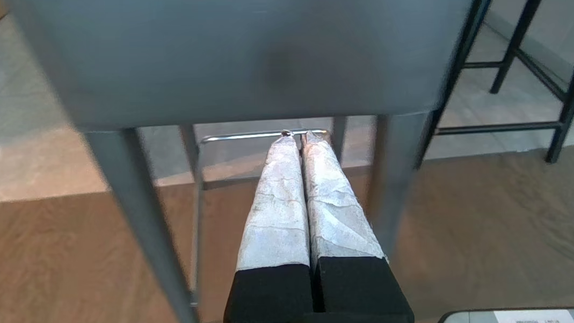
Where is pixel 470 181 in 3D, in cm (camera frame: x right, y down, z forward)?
(52.2, 5.9, 102.4)

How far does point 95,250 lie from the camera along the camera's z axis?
2.817ft

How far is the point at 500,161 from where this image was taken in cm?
107.7

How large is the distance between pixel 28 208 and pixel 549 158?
152.0 centimetres

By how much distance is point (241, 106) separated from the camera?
1.135 ft

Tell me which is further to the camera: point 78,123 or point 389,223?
point 389,223

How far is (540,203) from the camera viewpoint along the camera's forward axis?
96.3 centimetres

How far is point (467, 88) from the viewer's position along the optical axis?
1357 mm

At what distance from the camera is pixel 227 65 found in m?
0.314

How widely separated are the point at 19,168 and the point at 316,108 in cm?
115.0

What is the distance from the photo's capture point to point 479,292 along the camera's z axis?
0.792 m

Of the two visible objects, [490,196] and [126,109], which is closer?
[126,109]

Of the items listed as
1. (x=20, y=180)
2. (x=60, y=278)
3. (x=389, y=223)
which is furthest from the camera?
(x=20, y=180)

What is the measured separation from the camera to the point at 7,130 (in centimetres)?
121.9

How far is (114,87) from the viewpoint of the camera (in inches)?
12.46

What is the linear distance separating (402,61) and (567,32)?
134.5 cm

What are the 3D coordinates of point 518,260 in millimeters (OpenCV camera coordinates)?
(545, 234, 846)

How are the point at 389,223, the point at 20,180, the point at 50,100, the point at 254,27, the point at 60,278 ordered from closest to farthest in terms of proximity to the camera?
the point at 254,27 < the point at 389,223 < the point at 60,278 < the point at 20,180 < the point at 50,100

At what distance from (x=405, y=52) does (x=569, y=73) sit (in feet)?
4.500

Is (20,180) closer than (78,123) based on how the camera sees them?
No

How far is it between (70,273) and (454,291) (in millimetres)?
903

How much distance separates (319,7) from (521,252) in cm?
85.7

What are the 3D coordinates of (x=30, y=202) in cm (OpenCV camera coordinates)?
(-75.1, 12.1, 96.9)
